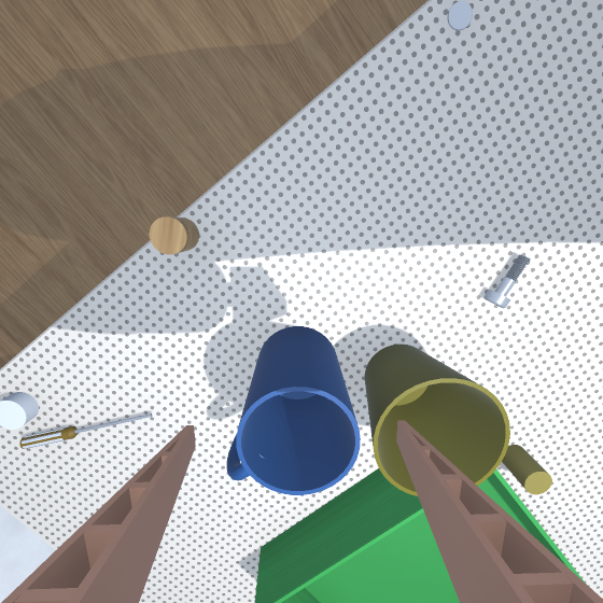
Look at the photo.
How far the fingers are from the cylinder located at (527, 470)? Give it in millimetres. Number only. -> 283
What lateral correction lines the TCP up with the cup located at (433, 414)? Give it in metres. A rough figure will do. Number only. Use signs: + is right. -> +0.12
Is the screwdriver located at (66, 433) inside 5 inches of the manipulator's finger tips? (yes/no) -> No
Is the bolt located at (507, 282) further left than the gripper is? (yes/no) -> No
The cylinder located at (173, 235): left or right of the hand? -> left
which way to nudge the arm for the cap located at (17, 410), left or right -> left
